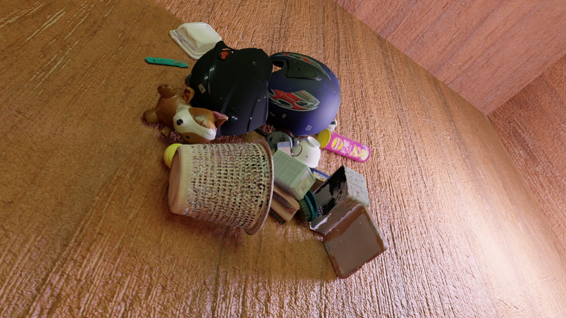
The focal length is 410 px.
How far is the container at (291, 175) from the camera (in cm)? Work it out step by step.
Edge pixels: (272, 155), (312, 185)
Physical span across the line of sight ≈ 13.4 cm
Span in pixels = √((312 - 272)² + (185 - 155)²) = 50 px
Depth = focal length · physical span / span in pixels = 410 · 13.4 / 50 = 109.9 cm
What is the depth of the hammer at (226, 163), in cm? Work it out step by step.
Edge pixels: (192, 161), (267, 160)
Physical span across the line of sight ≈ 20.6 cm
Span in pixels = √((267 - 192)² + (161 - 160)²) = 75 px
Depth = focal length · physical span / span in pixels = 410 · 20.6 / 75 = 112.6 cm
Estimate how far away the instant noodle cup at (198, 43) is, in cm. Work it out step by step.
Edge pixels: (183, 23), (208, 51)
Physical span across the line of sight ≈ 12.9 cm
Span in pixels = √((208 - 183)² + (51 - 23)²) = 38 px
Depth = focal length · physical span / span in pixels = 410 · 12.9 / 38 = 139.2 cm
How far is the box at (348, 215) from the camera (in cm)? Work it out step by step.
Edge pixels: (324, 181), (370, 261)
Physical span across the line of sight ≈ 24.9 cm
Span in pixels = √((370 - 324)² + (261 - 181)²) = 92 px
Depth = focal length · physical span / span in pixels = 410 · 24.9 / 92 = 111.0 cm
